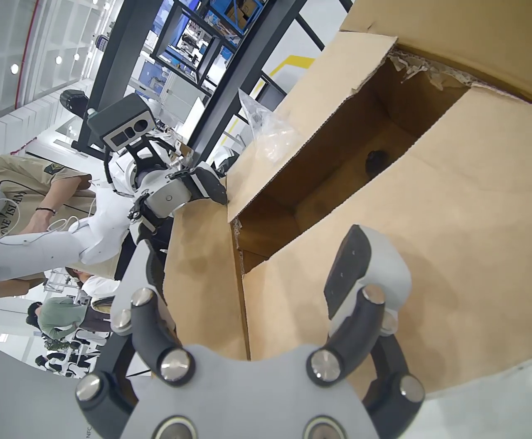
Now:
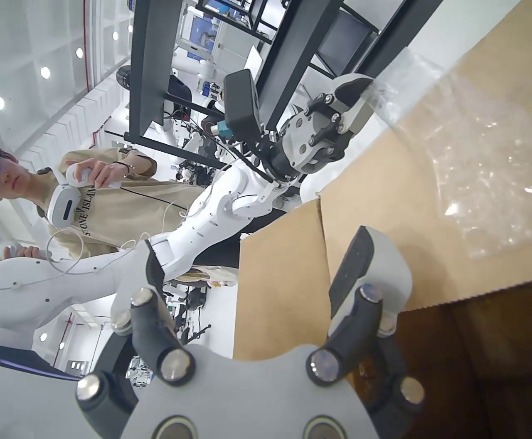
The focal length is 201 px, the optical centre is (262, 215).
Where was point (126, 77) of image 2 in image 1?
[71, 100]
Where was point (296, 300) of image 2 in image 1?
[204, 230]
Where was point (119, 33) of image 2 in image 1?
[64, 58]
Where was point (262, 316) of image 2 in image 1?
[182, 247]
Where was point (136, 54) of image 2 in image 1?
[100, 83]
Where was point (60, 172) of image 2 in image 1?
out of view
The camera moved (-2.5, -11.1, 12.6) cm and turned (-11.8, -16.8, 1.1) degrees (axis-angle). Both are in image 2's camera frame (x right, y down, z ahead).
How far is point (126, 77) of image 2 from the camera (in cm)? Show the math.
Same point in image 1: (71, 100)
Lens distortion: too large to triangulate
Depth by eye ~ 116.0 cm
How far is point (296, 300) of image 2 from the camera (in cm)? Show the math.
Same point in image 1: (204, 230)
Lens distortion: small
Corrected for the turn = (204, 230) rotated by (11.8, 16.8, -1.1) degrees = (264, 189)
Shift in y = 189 - 300 = -111 px
Pixels from centre = 189 - 215 = -26 px
Depth = (focal length * move down - pixels from centre * move ahead) / shift = (201 * (-11.1) - (-26) * 12.6) / (-111) = (-2231.1 - (-327.6)) / (-111) = -1903.5 / (-111) = 17.1 cm
